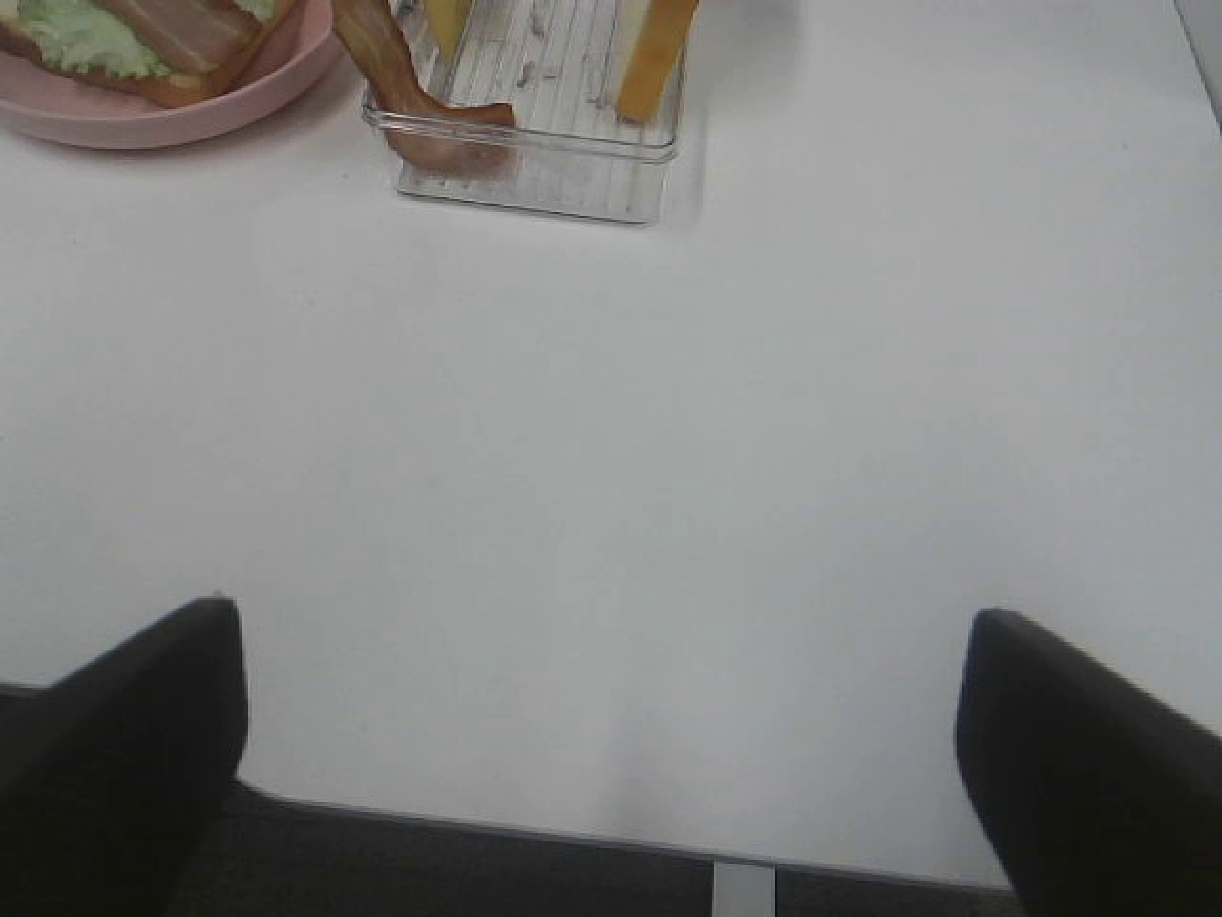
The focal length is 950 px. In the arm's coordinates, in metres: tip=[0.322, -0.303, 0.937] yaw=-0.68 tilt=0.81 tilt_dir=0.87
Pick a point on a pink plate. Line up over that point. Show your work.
Pink plate: at (48, 106)
Going straight down, the gripper lands at: (584, 797)
Gap right in the image ≈ -0.245 m
Gap up in the image ≈ 0.295 m
Image right, in the arm's axes = (cos(yaw), sin(yaw)) = (cos(-0.68), sin(-0.68)) = (0.778, -0.629)
Image up, in the arm's axes = (-sin(yaw), cos(yaw)) = (0.629, 0.778)
Move = gap right * image right + gap up * image up = -0.245 * (0.778, -0.629) + 0.295 * (0.629, 0.778) = (-0.005, 0.384) m
Goal = tip + move = (0.322, -0.303) + (-0.005, 0.384) = (0.317, 0.081) m
Length of the move = sqrt((-0.005)^2 + 0.384^2) = 0.384 m
Lined up before the move (within 0.02 m)? 0.384 >= 0.02, so no
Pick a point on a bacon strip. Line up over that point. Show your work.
Bacon strip: at (193, 37)
Going straight down, the gripper lands at: (584, 797)
Gap right in the image ≈ -0.179 m
Gap up in the image ≈ 0.321 m
Image right, in the arm's axes = (cos(yaw), sin(yaw)) = (cos(-0.68), sin(-0.68)) = (0.778, -0.629)
Image up, in the arm's axes = (-sin(yaw), cos(yaw)) = (0.629, 0.778)
Move = gap right * image right + gap up * image up = -0.179 * (0.778, -0.629) + 0.321 * (0.629, 0.778) = (0.063, 0.362) m
Goal = tip + move = (0.322, -0.303) + (0.063, 0.362) = (0.385, 0.059) m
Length of the move = sqrt(0.063^2 + 0.362^2) = 0.367 m
Lined up before the move (within 0.02 m)? 0.367 >= 0.02, so no
